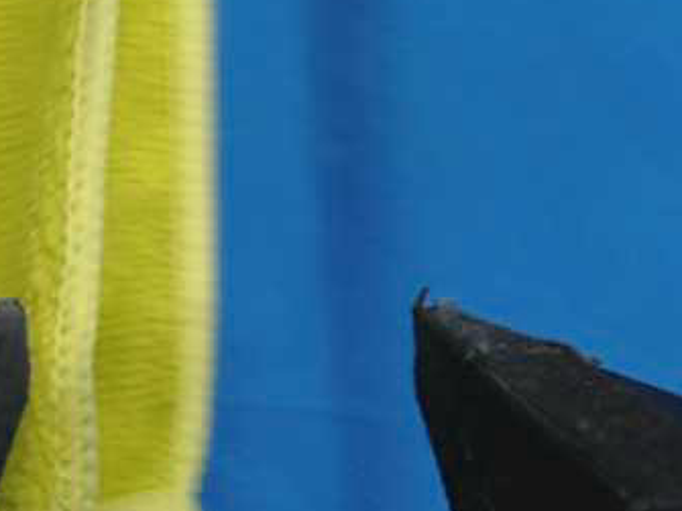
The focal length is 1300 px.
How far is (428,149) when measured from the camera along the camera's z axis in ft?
0.683

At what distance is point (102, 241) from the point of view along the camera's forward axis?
0.191 metres

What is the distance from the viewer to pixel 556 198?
0.211m

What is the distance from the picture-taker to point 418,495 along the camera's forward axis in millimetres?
195

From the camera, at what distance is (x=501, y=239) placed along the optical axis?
20.8cm

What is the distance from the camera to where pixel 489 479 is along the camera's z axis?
0.138m

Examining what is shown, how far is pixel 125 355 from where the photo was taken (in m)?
0.187

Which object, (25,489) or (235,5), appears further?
(235,5)

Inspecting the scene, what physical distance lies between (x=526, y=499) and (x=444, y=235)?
0.277 feet

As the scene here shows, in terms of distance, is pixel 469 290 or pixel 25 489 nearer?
pixel 25 489

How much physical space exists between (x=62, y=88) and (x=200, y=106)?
0.022 metres

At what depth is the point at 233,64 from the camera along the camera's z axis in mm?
204

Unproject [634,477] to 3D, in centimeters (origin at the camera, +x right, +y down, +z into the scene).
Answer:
(2.3, 1.7, 10.3)

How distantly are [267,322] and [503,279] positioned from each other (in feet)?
0.125

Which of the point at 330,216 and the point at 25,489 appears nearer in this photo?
the point at 25,489

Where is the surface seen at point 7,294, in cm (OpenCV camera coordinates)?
(-4.8, 0.6, 18.5)

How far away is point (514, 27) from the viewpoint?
216mm

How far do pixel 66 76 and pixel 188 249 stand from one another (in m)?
0.031

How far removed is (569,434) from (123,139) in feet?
0.338

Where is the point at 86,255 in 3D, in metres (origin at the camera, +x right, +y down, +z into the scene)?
(-0.036, 0.000, 0.182)

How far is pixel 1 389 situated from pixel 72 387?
0.080ft
